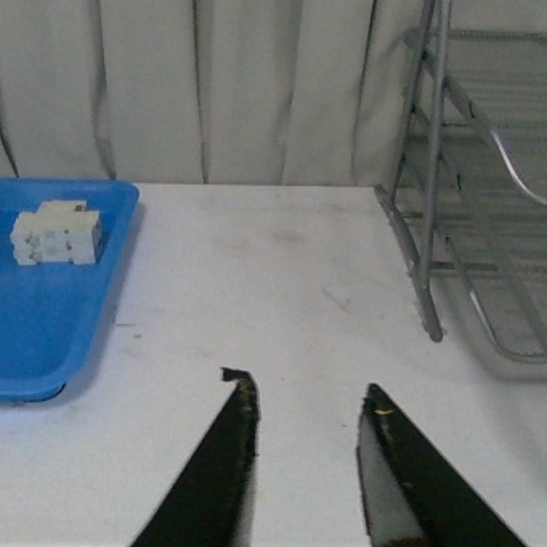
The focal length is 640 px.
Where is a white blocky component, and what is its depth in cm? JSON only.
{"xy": [61, 230], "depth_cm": 60.4}
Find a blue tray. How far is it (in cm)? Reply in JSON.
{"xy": [2, 332], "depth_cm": 53.0}
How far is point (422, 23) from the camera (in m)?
0.610
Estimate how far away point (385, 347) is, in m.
0.520
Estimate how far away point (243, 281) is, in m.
0.607
